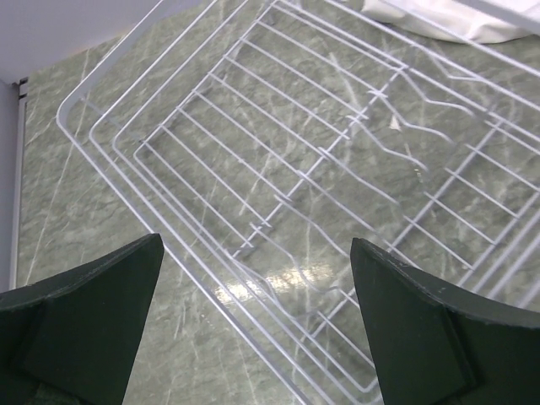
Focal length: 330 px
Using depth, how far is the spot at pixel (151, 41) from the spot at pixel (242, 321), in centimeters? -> 41.8 cm
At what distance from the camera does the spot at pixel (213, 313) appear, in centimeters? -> 34.9 cm
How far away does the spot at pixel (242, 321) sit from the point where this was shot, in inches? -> 13.3 in
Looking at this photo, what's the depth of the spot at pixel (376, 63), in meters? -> 0.385 m
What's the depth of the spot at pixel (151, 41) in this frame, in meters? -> 0.487 m
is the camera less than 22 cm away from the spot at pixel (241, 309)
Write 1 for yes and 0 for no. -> 0
